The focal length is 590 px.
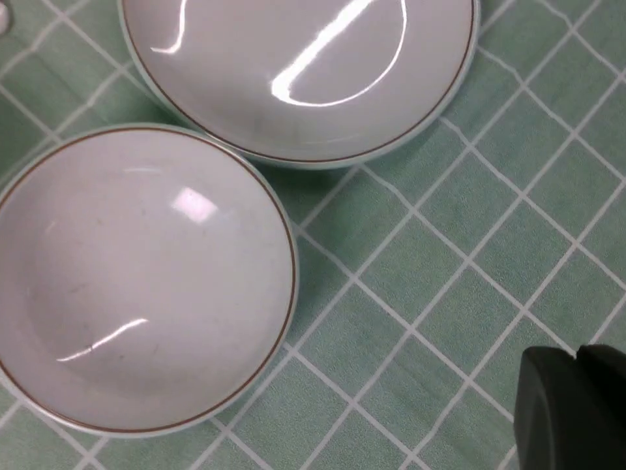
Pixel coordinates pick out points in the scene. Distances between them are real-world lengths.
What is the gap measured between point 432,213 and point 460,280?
0.126 ft

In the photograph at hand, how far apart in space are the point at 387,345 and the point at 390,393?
24 millimetres

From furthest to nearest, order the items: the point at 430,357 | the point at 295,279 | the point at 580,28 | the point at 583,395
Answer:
the point at 580,28 > the point at 430,357 > the point at 295,279 > the point at 583,395

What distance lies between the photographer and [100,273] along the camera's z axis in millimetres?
286

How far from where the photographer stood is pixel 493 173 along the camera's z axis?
317 mm

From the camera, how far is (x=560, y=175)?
0.322m

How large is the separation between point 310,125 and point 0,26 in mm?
156

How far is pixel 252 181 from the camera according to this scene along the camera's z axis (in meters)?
0.273

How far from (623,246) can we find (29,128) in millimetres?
314

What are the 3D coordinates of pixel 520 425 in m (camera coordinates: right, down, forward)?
(0.041, 0.038, 0.115)

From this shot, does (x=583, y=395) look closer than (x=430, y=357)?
Yes

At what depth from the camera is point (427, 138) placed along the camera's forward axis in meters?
0.316

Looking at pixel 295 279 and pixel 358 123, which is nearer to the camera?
pixel 295 279

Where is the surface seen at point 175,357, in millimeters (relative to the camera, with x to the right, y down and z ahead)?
(-65, 58, 284)

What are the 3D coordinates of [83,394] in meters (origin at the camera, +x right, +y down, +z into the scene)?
(-0.104, 0.073, 0.274)

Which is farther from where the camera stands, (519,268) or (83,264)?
(519,268)

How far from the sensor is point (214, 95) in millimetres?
296

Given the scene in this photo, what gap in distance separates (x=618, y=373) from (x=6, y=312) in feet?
0.830

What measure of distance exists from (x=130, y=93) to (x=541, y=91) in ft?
0.728

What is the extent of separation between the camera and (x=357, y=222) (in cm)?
30.5

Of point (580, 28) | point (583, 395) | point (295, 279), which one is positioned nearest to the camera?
point (583, 395)

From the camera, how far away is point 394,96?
0.305m

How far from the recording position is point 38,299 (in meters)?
0.281
